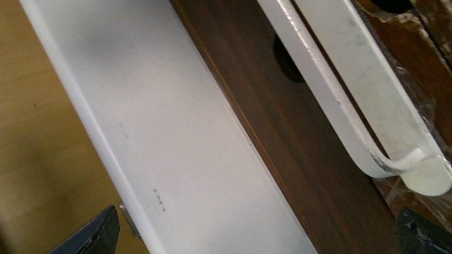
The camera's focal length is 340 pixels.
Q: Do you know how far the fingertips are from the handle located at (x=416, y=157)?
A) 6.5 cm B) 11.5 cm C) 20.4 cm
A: B) 11.5 cm
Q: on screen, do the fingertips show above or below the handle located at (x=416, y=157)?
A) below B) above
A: A) below
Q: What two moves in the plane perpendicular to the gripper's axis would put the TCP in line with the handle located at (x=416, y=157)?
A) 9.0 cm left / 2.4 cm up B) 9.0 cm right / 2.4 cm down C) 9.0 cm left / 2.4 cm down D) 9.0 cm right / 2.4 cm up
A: B) 9.0 cm right / 2.4 cm down
